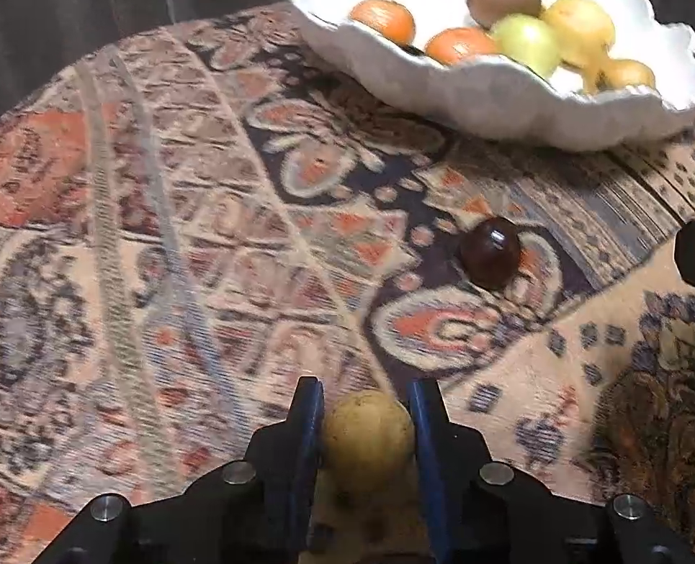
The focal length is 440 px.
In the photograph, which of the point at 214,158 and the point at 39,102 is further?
the point at 39,102

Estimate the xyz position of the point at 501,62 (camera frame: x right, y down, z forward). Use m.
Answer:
(0.056, -0.080, 0.141)

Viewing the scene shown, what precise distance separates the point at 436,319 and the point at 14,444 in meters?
0.170

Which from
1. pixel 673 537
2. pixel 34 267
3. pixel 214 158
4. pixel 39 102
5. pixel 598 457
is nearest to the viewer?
pixel 673 537

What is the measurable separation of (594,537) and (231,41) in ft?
1.177

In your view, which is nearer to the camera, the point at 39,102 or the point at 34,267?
the point at 34,267

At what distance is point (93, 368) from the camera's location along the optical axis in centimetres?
14.6

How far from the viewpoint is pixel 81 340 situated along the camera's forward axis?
152mm

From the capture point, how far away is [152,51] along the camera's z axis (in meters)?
0.302

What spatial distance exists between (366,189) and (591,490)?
6.12 inches

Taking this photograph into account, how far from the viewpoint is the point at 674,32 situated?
21.7 cm

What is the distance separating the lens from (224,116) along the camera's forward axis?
0.778ft

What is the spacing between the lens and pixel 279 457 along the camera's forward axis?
0.084 metres

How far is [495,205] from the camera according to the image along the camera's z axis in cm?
19.4

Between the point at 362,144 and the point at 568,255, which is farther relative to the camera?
the point at 362,144

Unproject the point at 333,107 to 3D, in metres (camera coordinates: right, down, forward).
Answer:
(-0.008, -0.100, 0.240)

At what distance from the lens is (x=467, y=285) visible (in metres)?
0.167

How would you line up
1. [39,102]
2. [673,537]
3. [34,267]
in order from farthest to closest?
[39,102]
[34,267]
[673,537]

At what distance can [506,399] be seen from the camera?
0.139 m

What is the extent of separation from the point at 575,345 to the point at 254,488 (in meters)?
0.129

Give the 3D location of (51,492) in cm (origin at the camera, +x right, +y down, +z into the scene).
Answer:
(-10.4, 7.3, 11.6)

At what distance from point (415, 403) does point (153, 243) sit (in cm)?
13.6

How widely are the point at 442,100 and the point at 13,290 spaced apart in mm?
216
